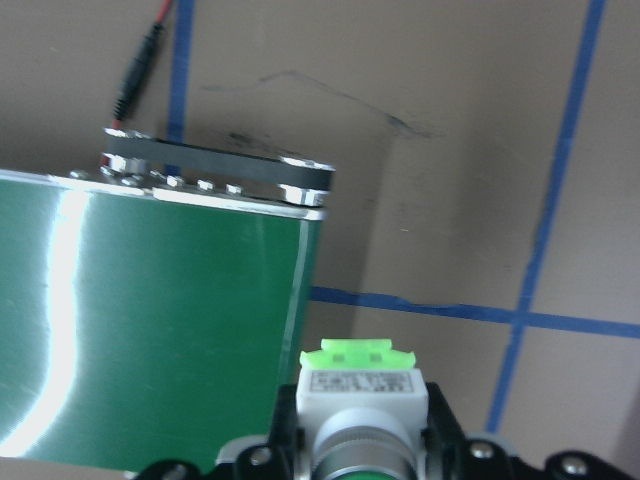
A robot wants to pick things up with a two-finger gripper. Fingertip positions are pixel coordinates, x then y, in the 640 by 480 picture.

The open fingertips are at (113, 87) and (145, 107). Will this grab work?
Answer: Yes

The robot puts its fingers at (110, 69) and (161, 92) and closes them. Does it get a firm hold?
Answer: Yes

